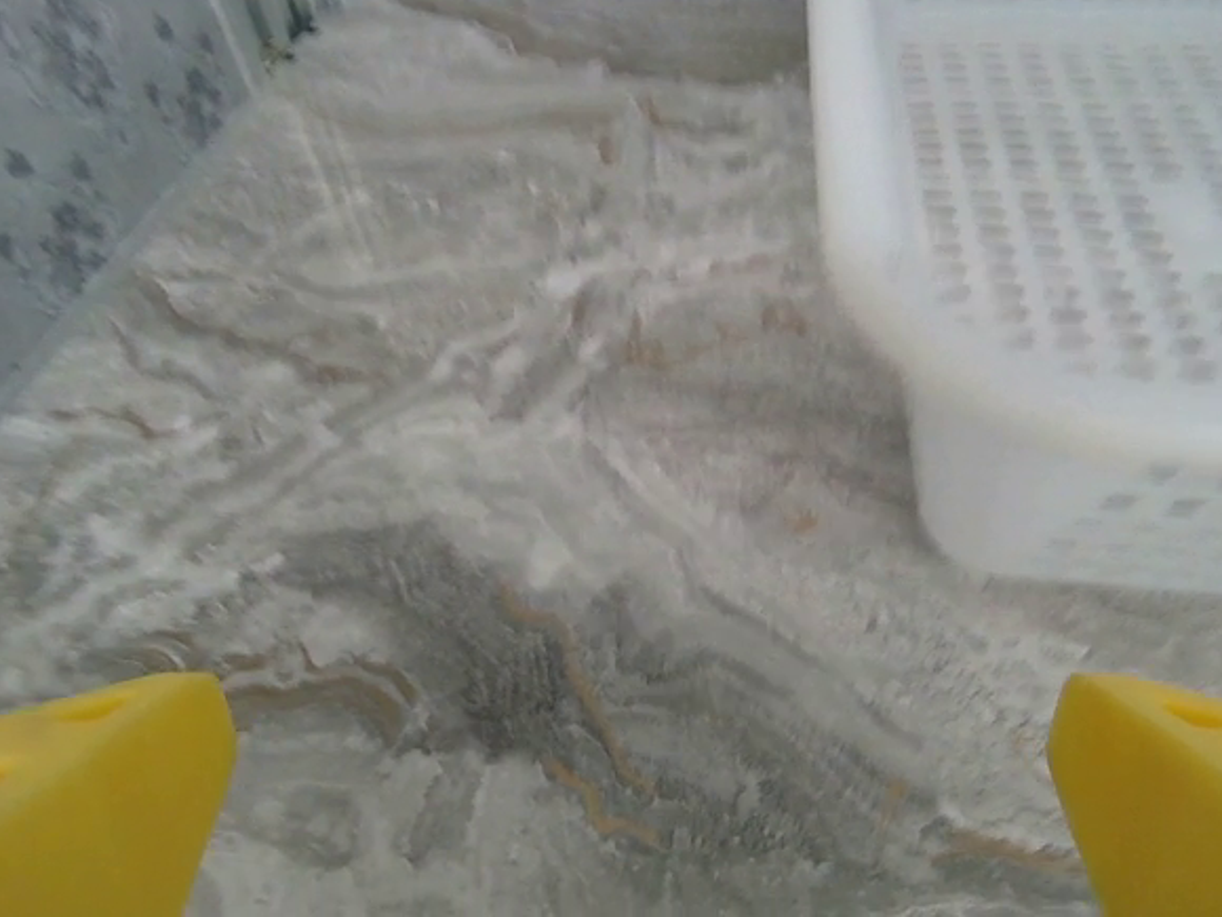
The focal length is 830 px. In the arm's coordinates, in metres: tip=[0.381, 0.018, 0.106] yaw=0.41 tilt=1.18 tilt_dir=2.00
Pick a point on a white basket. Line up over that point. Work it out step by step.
White basket: at (1052, 83)
Spot straight below the gripper: (660, 903)
Gap right in the image ≈ 0.163 m
Gap up in the image ≈ 0.281 m
Image right, in the arm's axes = (cos(yaw), sin(yaw)) = (cos(0.41), sin(0.41)) = (0.917, 0.399)
Image up, in the arm's axes = (-sin(yaw), cos(yaw)) = (-0.399, 0.917)
Move = gap right · image right + gap up · image up = 0.163 · (0.917, 0.399) + 0.281 · (-0.399, 0.917) = (0.037, 0.323) m
New position = tip + move = (0.381, 0.018) + (0.037, 0.323) = (0.418, 0.341) m
Length of the move = √(0.037² + 0.323²) = 0.325 m
Already lined up (within 0.02 m)? 0.325 ≥ 0.02, so no
